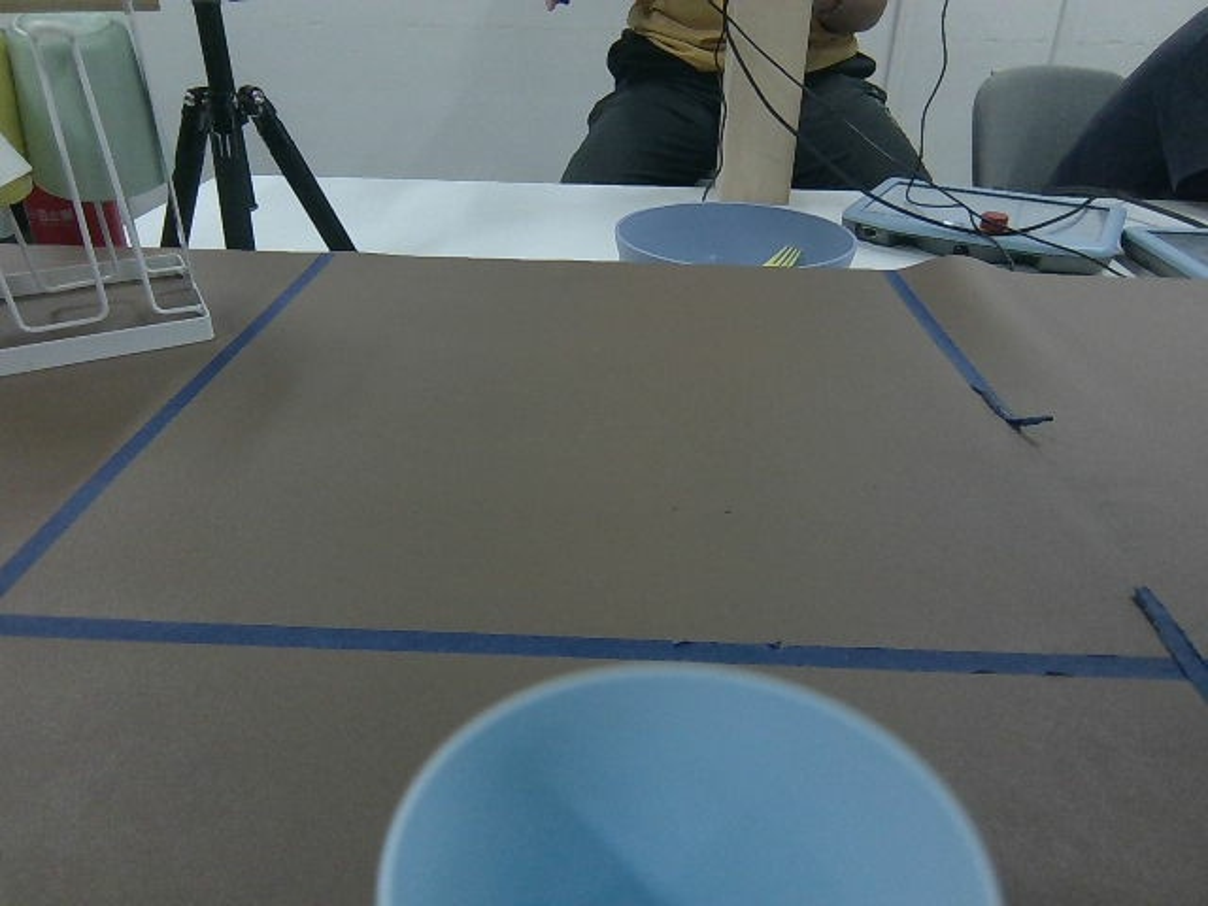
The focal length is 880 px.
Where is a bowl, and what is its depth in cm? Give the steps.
Pixel: (703, 231)
Endpoints: (616, 230), (853, 237)
Apparent size = √((853 − 616)² + (237 − 230)²) = 237 px
Real size ≈ 19.7 cm
Depth = focal length × real size / apparent size = 880 × 19.7 / 237 = 73.1 cm
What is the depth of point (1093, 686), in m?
0.276
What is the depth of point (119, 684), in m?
0.267
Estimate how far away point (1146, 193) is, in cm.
129.5
